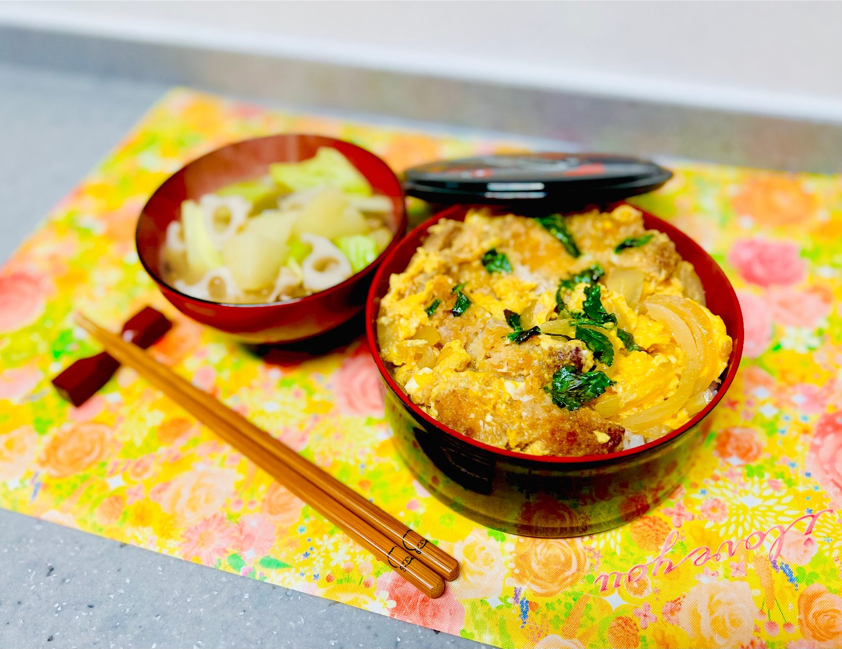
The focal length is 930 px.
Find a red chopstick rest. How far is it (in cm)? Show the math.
Location: (106, 365)
Edge pixels: (61, 395), (163, 314)
Size in the image = sqrt((163 - 61)^2 + (395 - 314)^2) = 130 px
True size: about 6.1 cm
Depth = focal length * true size / size in the image = 930 * 6.1 / 130 = 43.6 cm
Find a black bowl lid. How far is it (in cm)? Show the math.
Location: (535, 180)
Edge pixels: (404, 183), (672, 175)
Size in the image = sqrt((672 - 404)^2 + (183 - 175)^2) = 268 px
True size: about 12.2 cm
Depth = focal length * true size / size in the image = 930 * 12.2 / 268 = 42.3 cm
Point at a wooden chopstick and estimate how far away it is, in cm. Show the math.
Location: (322, 481)
Edge pixels: (80, 322), (457, 572)
Size in the image = sqrt((457 - 80)^2 + (572 - 322)^2) = 452 px
True size: about 18.1 cm
Depth = focal length * true size / size in the image = 930 * 18.1 / 452 = 37.2 cm
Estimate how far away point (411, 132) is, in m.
0.578
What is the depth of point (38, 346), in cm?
45.8
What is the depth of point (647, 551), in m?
0.368
